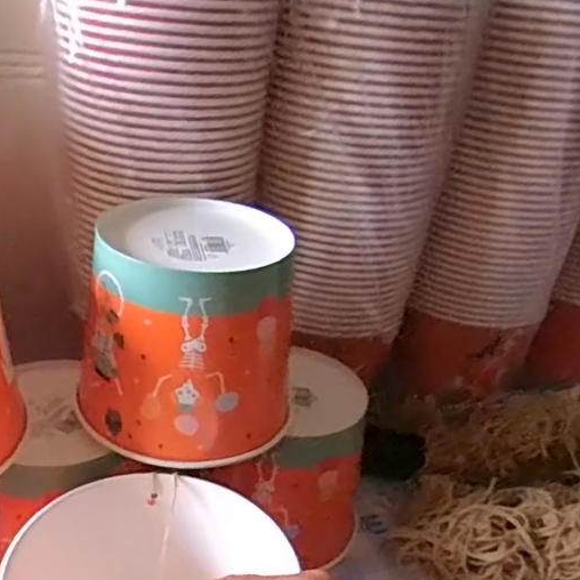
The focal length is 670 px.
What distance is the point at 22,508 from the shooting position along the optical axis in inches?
16.45

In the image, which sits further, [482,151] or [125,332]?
[482,151]

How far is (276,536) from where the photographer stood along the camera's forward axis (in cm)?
39.4

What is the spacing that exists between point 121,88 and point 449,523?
1.410 feet

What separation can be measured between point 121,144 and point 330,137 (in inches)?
6.43

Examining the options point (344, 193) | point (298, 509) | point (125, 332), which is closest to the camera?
point (125, 332)

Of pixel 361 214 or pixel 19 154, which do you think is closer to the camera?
pixel 361 214

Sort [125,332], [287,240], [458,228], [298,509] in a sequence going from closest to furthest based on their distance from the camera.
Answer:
[125,332] → [287,240] → [298,509] → [458,228]

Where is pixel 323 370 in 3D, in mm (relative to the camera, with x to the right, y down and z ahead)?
(28, 70, 580)

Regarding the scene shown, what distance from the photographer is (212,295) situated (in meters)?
0.394

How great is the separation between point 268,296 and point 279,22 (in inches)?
8.68

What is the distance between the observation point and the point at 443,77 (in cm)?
53.8

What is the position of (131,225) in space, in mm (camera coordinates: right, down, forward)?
(-109, -44, 453)

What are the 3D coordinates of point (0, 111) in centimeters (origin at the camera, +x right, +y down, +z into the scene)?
(-36.8, -22.7, 83.6)

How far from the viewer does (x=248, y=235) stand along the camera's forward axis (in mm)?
462

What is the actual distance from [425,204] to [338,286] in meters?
0.104

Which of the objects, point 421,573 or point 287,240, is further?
point 421,573

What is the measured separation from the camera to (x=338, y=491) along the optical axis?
1.703 ft

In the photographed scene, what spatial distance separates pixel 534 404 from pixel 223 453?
0.384m

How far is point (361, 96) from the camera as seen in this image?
530 mm

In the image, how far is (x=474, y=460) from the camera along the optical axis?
0.636 metres

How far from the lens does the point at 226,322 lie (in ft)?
1.323

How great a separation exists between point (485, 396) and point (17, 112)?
66.1 cm
